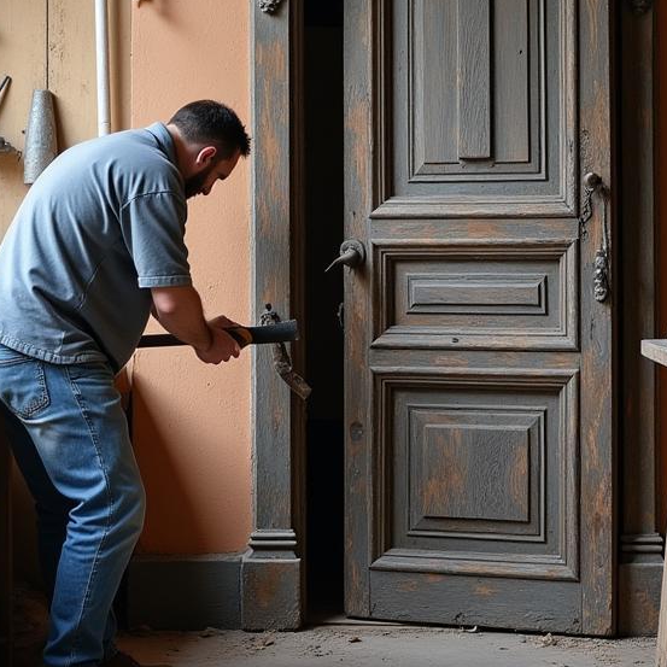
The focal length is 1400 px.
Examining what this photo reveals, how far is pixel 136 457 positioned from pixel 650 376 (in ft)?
5.40

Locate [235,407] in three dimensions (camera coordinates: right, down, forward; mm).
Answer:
(-310, 232, 4478)

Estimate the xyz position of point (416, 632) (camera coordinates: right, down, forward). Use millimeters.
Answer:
(262, 937, 4478)

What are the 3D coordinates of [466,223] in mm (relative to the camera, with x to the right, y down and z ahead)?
(417, -345, 4376)

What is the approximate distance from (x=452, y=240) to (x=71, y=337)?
4.46 feet

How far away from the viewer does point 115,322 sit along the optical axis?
3.65 metres

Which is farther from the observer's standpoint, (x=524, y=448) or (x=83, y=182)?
(x=524, y=448)

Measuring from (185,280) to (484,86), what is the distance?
135 centimetres

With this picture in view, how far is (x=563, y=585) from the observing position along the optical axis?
4.41 meters

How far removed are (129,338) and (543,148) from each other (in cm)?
148

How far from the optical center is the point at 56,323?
3544 millimetres

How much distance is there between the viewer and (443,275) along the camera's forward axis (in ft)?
14.6

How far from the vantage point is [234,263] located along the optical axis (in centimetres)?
445

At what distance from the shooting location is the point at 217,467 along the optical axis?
4497 millimetres

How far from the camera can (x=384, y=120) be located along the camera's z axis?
4443mm

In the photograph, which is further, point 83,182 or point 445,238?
point 445,238

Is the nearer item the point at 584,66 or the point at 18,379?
the point at 18,379

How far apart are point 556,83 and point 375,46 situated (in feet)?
1.93

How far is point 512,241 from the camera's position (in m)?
4.35

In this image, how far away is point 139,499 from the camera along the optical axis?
366 centimetres

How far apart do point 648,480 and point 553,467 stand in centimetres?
30
